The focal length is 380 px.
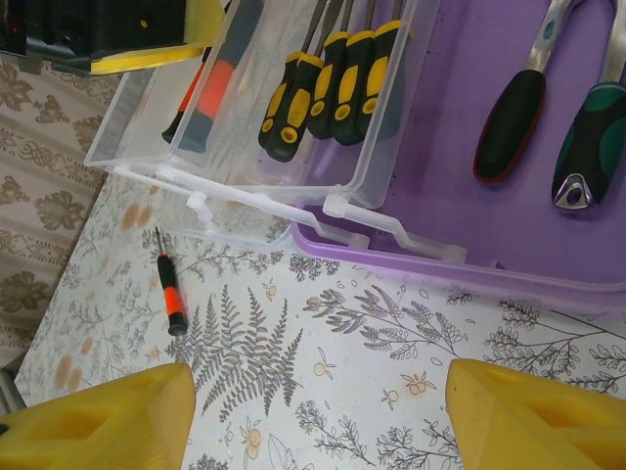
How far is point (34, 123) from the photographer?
58.6 centimetres

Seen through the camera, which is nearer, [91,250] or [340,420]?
[340,420]

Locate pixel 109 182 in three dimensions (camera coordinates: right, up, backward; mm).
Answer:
(-316, 79, -579)

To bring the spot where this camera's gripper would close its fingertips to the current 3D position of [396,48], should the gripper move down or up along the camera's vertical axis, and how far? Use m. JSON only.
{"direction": "up", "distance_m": 0.108}

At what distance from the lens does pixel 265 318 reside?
282mm

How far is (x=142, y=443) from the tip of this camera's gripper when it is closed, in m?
0.041

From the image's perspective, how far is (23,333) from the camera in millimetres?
610

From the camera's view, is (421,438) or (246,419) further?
(246,419)

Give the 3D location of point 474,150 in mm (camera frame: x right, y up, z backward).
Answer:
(93, 50, -223)

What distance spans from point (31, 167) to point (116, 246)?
249 mm

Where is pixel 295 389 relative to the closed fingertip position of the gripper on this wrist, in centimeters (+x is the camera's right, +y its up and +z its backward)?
(-1.4, -6.3, -15.1)

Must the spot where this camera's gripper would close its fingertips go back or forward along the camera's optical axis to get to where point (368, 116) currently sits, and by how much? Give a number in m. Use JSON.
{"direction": "forward", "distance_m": 0.067}

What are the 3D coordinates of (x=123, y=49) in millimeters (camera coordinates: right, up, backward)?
(-79, 76, -155)

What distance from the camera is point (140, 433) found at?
6.8 cm

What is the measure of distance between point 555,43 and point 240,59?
0.569ft

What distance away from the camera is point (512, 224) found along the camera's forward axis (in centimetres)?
19.6

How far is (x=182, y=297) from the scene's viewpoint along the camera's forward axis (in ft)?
1.171

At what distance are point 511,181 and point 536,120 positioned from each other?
3.6 centimetres

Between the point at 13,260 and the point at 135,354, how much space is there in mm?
374

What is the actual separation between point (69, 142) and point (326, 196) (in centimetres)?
63.6

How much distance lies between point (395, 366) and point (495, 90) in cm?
17.3

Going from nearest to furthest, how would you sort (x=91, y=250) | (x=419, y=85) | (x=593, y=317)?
1. (x=593, y=317)
2. (x=419, y=85)
3. (x=91, y=250)

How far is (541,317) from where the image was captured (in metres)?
0.175

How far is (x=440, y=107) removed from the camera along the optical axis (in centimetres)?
25.0

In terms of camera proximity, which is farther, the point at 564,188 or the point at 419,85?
the point at 419,85

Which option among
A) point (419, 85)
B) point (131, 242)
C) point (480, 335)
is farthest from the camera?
point (131, 242)

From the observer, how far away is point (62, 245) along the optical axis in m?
0.634
